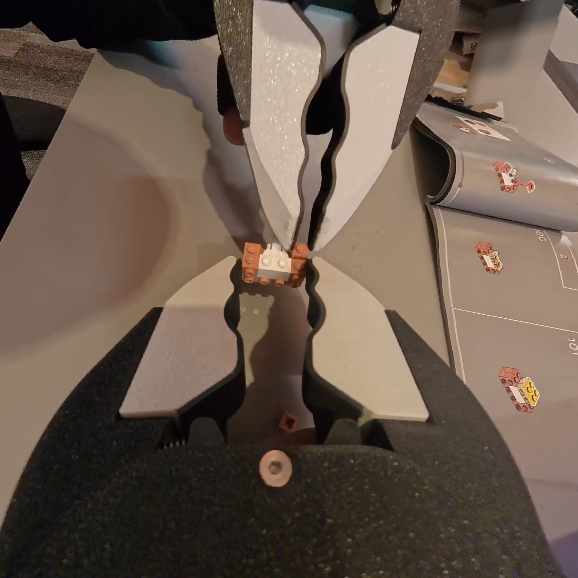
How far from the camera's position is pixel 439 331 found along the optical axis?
19.1 cm

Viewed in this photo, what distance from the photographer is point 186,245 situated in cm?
17.7

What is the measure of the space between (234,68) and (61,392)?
6.51 inches

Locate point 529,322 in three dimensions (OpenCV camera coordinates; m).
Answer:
(0.171, 0.023, 0.206)

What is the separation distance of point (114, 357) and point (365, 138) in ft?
0.398

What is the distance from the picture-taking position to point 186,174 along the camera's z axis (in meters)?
0.200

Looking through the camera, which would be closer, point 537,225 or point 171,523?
point 171,523

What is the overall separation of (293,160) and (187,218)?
103 millimetres

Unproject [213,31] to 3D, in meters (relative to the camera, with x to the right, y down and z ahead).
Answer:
(-0.062, -0.208, 0.209)

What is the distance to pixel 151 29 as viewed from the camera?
0.212 metres

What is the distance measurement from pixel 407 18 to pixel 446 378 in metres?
0.129

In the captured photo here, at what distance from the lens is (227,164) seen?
213 mm

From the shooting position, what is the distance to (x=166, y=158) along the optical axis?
202 millimetres

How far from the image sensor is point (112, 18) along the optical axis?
0.206 metres

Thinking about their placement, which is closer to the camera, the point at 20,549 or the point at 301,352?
the point at 20,549

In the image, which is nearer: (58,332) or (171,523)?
(171,523)

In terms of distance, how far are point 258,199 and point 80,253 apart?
0.123m

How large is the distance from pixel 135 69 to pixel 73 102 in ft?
0.223

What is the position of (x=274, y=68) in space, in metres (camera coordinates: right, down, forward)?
(-0.006, -0.084, 0.100)

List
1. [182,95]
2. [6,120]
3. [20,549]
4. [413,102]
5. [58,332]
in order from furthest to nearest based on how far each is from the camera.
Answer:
[182,95]
[6,120]
[58,332]
[413,102]
[20,549]

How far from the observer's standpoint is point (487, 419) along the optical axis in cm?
6.6

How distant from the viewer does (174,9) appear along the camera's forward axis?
0.194 metres

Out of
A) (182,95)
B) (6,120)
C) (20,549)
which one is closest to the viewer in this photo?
(20,549)
